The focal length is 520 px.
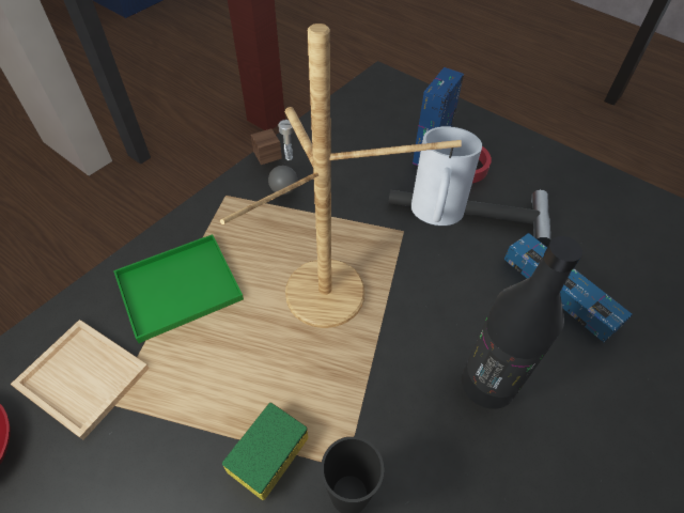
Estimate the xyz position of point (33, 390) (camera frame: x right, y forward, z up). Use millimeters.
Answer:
(-418, 699, -182)

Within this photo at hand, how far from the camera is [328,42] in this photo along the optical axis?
0.465 metres

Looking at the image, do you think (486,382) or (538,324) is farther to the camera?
(486,382)

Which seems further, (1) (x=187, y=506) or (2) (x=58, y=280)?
(2) (x=58, y=280)

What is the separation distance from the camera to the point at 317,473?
0.642 m

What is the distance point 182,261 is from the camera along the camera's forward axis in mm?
835

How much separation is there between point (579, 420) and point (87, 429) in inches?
25.32

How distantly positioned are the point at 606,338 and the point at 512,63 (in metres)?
2.197

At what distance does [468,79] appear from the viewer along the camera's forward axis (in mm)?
2508

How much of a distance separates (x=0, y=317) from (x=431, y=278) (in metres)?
1.519

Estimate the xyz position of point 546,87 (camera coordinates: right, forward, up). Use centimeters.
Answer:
(98.3, 247.8, 81.4)

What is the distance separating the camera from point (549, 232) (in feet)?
2.812

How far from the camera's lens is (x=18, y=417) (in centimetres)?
68.1

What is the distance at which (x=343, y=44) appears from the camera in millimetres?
2686

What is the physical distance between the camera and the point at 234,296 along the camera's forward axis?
781mm

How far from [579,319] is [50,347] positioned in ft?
2.525

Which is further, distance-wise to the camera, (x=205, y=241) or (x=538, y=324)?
(x=205, y=241)

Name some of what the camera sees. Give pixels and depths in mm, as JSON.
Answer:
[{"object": "tray", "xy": [80, 378], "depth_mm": 710}, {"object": "box", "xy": [574, 292], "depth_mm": 770}, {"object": "hammer", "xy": [500, 212], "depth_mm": 884}, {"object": "cube", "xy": [266, 146], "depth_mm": 953}]
